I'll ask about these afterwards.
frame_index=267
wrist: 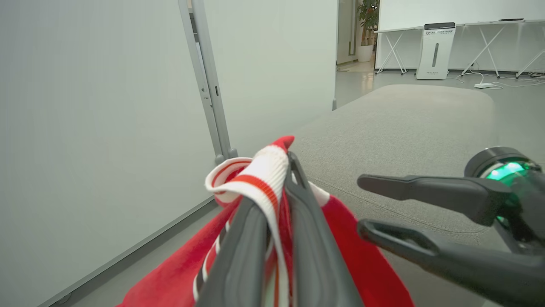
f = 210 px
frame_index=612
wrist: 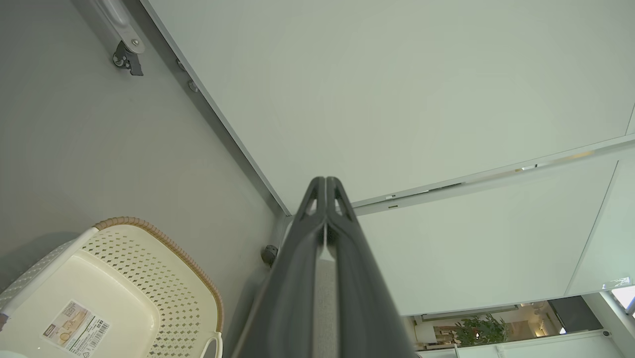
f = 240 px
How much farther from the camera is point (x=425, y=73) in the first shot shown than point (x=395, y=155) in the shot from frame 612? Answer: 204.7 centimetres
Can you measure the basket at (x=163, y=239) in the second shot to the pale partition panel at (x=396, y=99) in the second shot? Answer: 62.4 centimetres
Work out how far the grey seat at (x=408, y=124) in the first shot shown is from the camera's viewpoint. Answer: 60.0 centimetres
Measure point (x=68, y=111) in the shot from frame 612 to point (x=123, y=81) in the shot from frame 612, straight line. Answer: 15.0 centimetres
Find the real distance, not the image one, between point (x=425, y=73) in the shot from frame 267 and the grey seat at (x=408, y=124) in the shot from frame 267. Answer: 298.2 centimetres
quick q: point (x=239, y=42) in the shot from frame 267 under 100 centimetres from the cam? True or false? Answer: True
